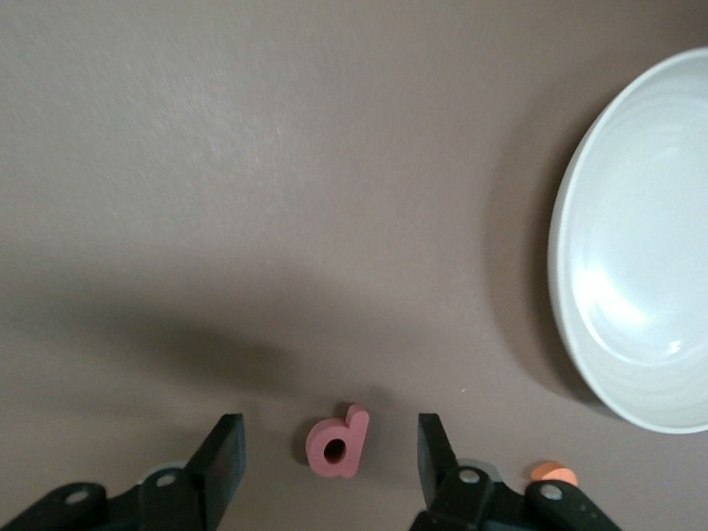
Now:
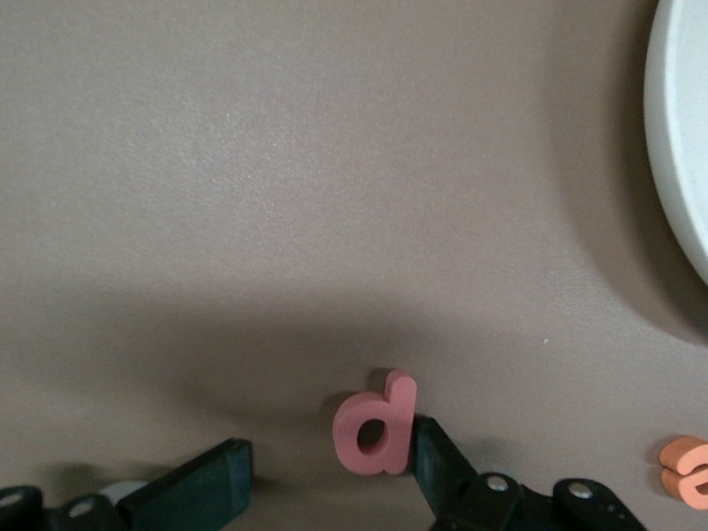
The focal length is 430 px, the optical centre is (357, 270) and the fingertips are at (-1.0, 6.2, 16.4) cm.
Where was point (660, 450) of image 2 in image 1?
[532, 470]
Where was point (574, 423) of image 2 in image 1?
[476, 448]
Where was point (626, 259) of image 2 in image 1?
[526, 336]
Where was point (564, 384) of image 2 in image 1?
[473, 420]
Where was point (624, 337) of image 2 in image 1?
[517, 389]
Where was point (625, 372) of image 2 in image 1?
[515, 414]
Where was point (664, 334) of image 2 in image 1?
[545, 390]
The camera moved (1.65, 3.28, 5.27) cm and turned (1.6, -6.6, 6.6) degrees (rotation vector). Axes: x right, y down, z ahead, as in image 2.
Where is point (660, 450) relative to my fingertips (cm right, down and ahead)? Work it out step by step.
In image 1: (532, 470)
Lens distortion: small
With the camera's turn undone = (532, 470) rotated by (-1.6, 6.6, -6.6) degrees = (620, 471)
Parallax in x = 620 − 660 = -40 px
Pixels from centre = 620 − 357 = 263 px
Depth = (focal length × move right − pixels from centre × move ahead) ÷ parallax = (430 × 1.65 − 263 × 5.27) ÷ (-40) = (709.5 − 1386.01) ÷ (-40) = -676.51 ÷ (-40) = 16.9 cm
Right of the camera = (x − centre x) × depth ÷ focal length = (660 − 357) × 16.9 ÷ 430 = 11.9 cm
Down from the camera = (y − centre y) × depth ÷ focal length = (450 − 270) × 16.9 ÷ 430 = 7.1 cm
Offset = (right, down, depth) − fingertips = (11.9, 7.1, 16.9) − (-1.0, 6.2, 16.4) = (12.9, 0.9, 0.5) cm
Is that point where the fingertips would close? no
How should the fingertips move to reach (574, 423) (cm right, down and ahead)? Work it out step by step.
In image 1: (476, 448)
Lens distortion: small
With the camera's turn undone = (476, 448) rotated by (-1.6, 6.6, -6.6) degrees = (555, 452)
Parallax in y = 452 − 423 = 29 px
Pixels from centre = 452 − 270 = 182 px
Depth = (focal length × move down − pixels from centre × move ahead) ÷ parallax = (430 × 3.28 − 182 × 5.27) ÷ 29 = (1410.4 − 959.14) ÷ 29 = 451.26 ÷ 29 = 15.6 cm
Right of the camera = (x − centre x) × depth ÷ focal length = (574 − 357) × 15.6 ÷ 430 = 7.9 cm
Down from the camera = (y − centre y) × depth ÷ focal length = (423 − 270) × 15.6 ÷ 430 = 5.6 cm
Offset = (right, down, depth) − fingertips = (7.9, 5.6, 15.6) − (-1.0, 6.2, 16.4) = (8.9, -0.6, -0.8) cm
Is that point where the fingertips would close? no
